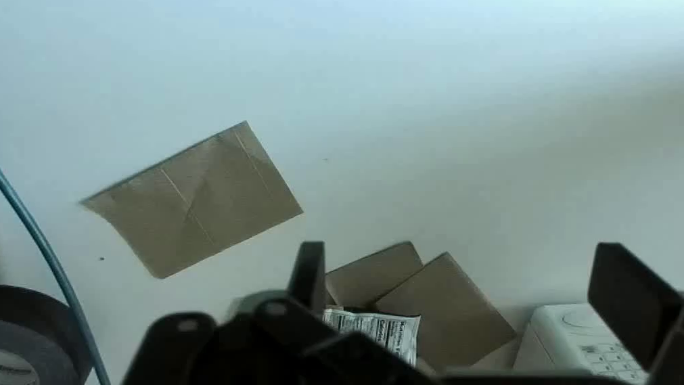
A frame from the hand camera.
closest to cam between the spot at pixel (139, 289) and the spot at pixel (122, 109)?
The spot at pixel (122, 109)
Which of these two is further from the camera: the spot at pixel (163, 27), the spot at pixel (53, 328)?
The spot at pixel (53, 328)
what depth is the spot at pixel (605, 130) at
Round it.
19 inches
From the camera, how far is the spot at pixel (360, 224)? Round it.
20 inches
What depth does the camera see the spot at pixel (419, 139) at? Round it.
18 inches
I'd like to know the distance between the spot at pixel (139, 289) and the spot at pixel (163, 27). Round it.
10 inches
